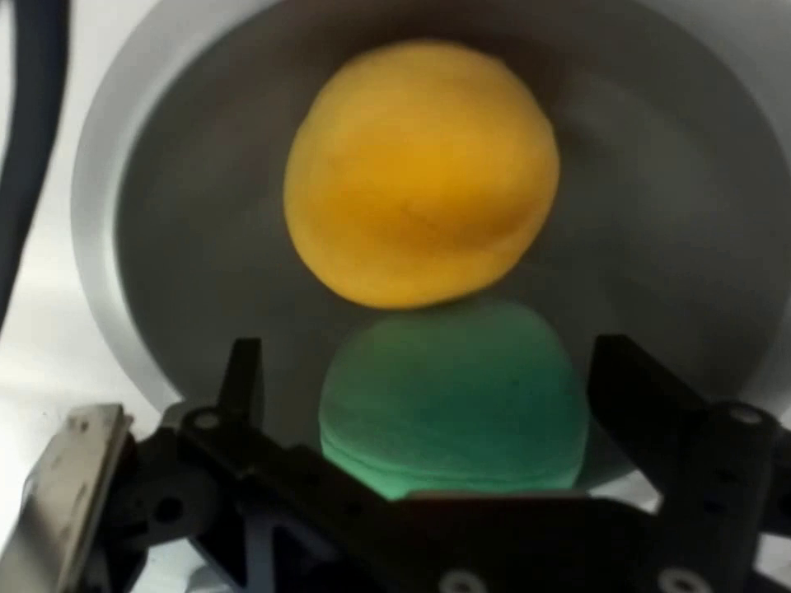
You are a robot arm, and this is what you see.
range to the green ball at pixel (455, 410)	5in
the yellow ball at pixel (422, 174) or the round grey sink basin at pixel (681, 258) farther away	The round grey sink basin
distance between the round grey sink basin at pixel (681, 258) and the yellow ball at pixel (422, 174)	3in
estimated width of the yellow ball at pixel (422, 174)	2in
